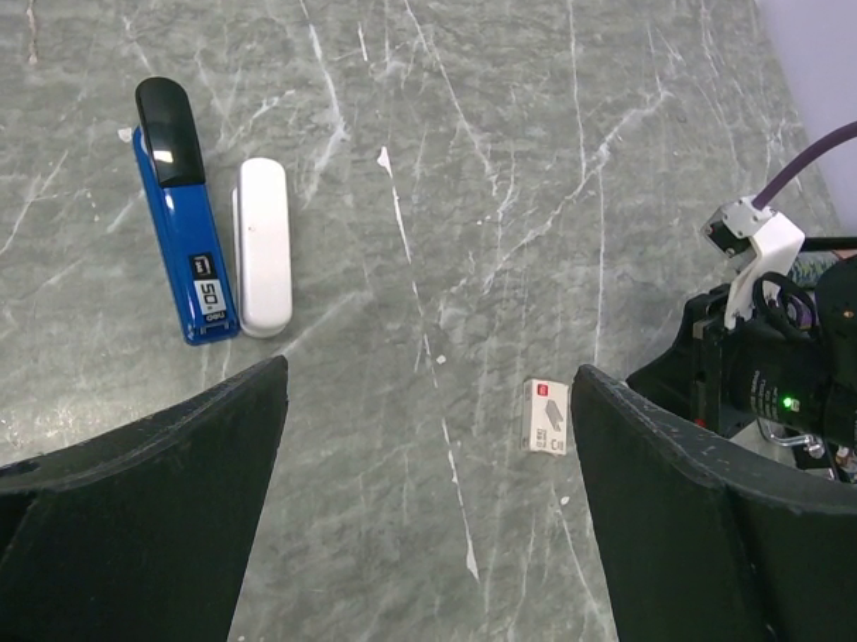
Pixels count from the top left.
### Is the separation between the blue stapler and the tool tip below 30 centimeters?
Yes.

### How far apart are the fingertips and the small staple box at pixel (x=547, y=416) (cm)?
27.8 centimeters.

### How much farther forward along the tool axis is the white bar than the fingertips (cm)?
15.3 centimeters.

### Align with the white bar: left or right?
Left.

